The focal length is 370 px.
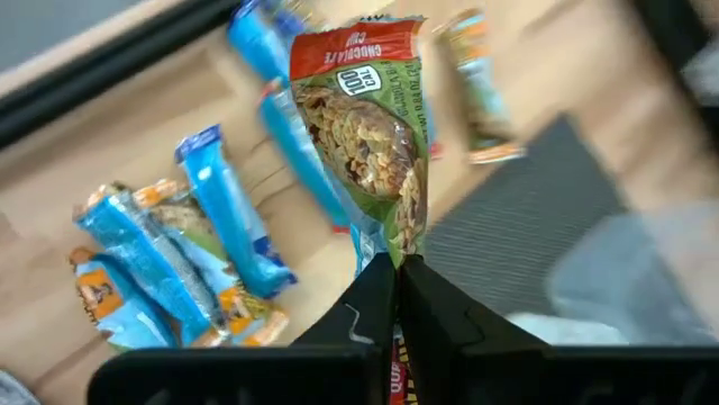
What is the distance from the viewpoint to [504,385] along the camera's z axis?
43 mm

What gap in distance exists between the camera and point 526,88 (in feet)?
1.142

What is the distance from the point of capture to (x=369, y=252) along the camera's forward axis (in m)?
0.107

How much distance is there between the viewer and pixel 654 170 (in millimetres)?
385

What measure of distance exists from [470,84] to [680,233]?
29.8 cm

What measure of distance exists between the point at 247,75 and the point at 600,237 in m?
0.361

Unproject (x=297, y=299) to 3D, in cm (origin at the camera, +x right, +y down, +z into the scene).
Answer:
(-5.1, 7.2, 28.1)

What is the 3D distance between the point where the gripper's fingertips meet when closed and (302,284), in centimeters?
18.7

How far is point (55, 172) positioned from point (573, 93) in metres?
0.445

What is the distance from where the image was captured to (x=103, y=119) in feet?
0.828

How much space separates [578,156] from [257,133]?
30.6 cm

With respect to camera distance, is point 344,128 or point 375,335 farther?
point 344,128

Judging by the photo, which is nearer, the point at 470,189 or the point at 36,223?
the point at 36,223

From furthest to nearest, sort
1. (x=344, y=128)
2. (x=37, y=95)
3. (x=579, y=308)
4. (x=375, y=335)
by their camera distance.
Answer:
(x=579, y=308)
(x=37, y=95)
(x=344, y=128)
(x=375, y=335)

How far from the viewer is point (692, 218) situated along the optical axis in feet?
1.299

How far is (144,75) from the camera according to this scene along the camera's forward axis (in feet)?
0.855

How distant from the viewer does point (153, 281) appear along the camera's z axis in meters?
0.241

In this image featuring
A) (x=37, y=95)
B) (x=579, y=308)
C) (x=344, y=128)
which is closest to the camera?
(x=344, y=128)

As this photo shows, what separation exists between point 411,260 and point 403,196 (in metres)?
0.018

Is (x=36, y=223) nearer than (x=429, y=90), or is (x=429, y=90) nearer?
(x=36, y=223)

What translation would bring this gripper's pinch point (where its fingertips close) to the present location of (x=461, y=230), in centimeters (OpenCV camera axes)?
(7.7, 0.2, 21.2)

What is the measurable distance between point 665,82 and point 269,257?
1.492 ft

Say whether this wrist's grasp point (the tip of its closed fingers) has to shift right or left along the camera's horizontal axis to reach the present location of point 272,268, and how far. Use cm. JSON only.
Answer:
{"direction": "left", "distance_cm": 7.3}

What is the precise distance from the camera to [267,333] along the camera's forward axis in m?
0.255

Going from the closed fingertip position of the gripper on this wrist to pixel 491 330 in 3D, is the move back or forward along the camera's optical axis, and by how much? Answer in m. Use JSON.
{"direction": "back", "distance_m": 0.047}

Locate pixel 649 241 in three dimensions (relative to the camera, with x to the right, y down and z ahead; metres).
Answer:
(0.302, 0.037, 0.378)

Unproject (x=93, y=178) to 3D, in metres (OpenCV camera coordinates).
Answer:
(-0.186, -0.019, 0.249)
